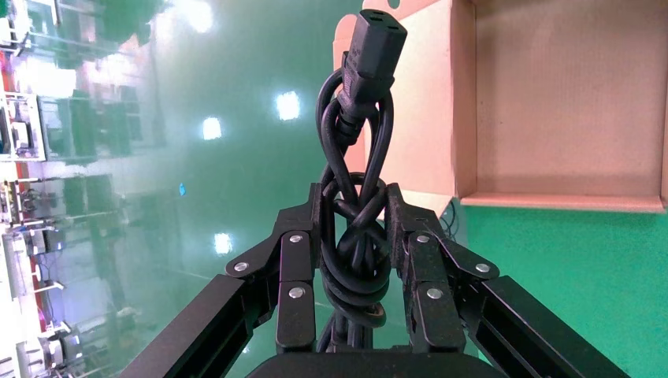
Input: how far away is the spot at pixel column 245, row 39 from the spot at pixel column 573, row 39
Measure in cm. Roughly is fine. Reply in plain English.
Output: Taking depth into account, the spot at pixel column 573, row 39 and the spot at pixel column 245, row 39 are 56 centimeters apart.
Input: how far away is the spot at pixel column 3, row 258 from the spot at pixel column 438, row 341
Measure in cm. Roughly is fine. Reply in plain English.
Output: Taking depth into account, the spot at pixel column 438, row 341 and the spot at pixel column 3, row 258 are 427 centimeters apart.
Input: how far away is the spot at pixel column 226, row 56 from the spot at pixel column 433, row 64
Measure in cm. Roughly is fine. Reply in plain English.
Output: Taking depth into account, the spot at pixel column 433, row 64 and the spot at pixel column 226, row 56 are 50 centimeters apart.
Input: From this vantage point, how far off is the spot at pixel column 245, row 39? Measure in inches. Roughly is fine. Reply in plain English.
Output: Relative to the camera, the spot at pixel column 245, row 39 sits at a depth of 27 inches.
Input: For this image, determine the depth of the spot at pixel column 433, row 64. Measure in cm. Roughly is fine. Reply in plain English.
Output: The spot at pixel column 433, row 64 appears at a camera distance of 41 centimeters.
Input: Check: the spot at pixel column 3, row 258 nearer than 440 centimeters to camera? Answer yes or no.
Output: yes
